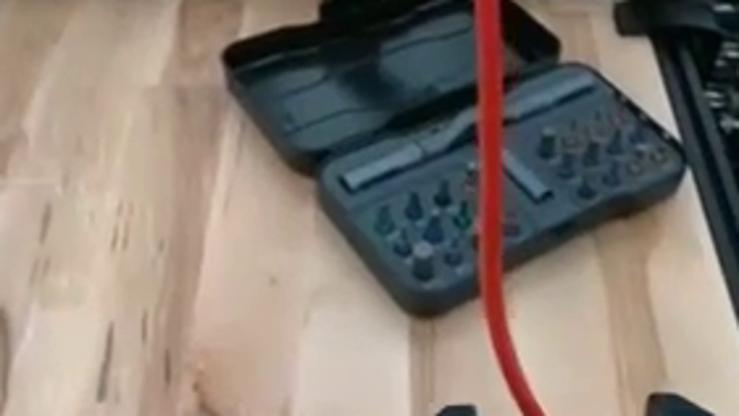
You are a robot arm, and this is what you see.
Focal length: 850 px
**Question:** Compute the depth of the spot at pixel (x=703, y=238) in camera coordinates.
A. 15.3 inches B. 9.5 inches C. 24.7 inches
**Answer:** A

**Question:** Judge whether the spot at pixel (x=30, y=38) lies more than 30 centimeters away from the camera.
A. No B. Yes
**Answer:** B

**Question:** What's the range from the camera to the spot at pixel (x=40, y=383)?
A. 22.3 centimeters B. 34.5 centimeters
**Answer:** B

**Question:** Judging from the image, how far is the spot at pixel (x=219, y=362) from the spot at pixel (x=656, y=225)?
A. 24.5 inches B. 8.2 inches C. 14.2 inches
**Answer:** B

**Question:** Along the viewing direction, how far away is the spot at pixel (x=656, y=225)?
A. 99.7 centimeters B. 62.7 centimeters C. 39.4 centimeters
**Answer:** C

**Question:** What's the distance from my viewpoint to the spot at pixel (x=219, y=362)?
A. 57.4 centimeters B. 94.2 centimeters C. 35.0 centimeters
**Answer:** C

